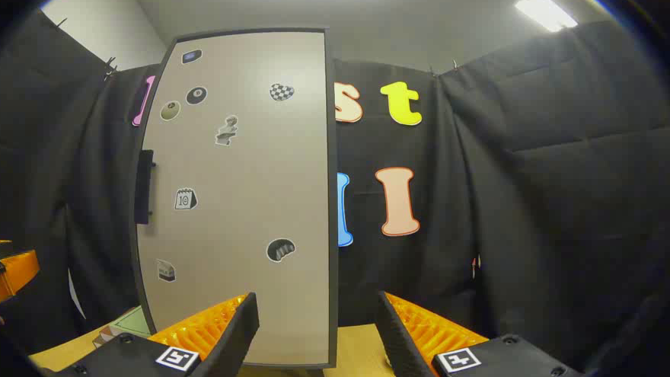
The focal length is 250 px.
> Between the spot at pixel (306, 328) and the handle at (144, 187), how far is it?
39.5 centimeters
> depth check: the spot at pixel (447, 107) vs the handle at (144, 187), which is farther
the spot at pixel (447, 107)
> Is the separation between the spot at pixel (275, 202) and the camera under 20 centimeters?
no
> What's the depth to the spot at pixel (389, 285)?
92.9 centimeters
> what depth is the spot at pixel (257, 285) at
35.8 centimeters
